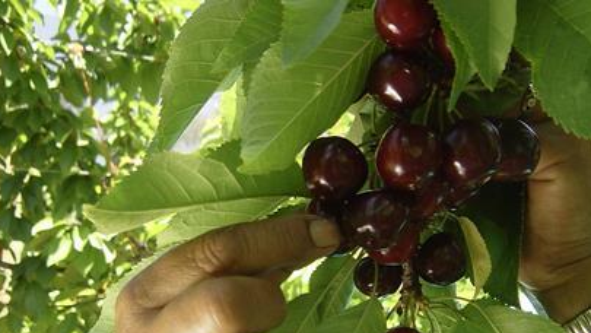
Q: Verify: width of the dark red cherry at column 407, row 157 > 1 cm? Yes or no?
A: Yes
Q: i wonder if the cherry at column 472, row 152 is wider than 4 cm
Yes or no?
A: No
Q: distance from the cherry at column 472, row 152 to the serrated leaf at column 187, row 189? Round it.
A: Estimated: 11 cm.
